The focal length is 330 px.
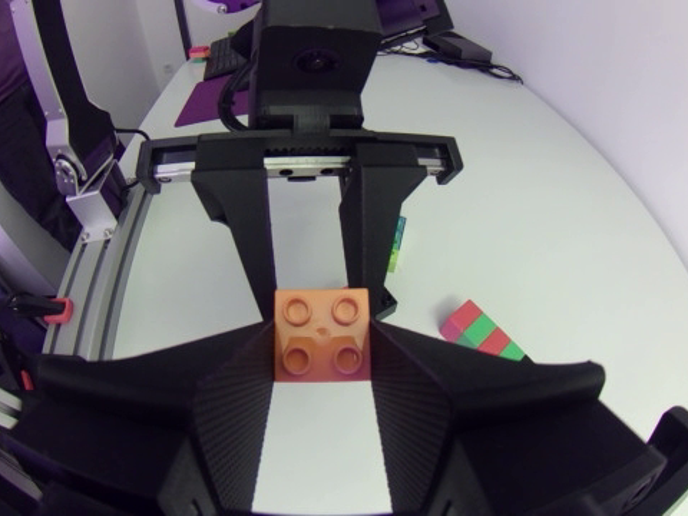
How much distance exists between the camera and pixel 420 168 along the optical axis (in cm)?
13.5

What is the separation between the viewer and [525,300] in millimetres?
320

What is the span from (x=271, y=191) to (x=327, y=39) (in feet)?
1.128

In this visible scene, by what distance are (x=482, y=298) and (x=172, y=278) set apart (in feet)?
1.120

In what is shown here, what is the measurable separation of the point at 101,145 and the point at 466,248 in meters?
0.436

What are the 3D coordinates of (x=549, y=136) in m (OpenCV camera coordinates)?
(0.432, -0.244, 0.548)

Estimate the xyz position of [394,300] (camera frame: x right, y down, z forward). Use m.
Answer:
(0.048, 0.040, 0.303)

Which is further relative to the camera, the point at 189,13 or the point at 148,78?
the point at 148,78

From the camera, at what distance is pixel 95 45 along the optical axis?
121.0 centimetres

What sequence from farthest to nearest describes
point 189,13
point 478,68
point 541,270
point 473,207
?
point 189,13, point 478,68, point 473,207, point 541,270

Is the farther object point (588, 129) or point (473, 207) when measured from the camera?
point (588, 129)

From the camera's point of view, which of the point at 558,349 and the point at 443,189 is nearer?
the point at 558,349

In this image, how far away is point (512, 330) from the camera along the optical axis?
0.982 ft

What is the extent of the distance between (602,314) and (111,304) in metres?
0.573

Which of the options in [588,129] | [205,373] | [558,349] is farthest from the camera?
[588,129]

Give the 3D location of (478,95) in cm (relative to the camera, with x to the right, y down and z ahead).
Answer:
(31.7, -37.2, 64.6)

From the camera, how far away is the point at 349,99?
0.425 ft

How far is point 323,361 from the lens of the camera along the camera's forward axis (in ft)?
0.357

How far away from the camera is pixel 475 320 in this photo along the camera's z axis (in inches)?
10.80

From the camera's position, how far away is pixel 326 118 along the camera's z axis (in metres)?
0.127

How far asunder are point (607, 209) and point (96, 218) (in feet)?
2.493

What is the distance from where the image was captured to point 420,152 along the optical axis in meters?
0.161

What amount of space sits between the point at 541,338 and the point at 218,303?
340 millimetres
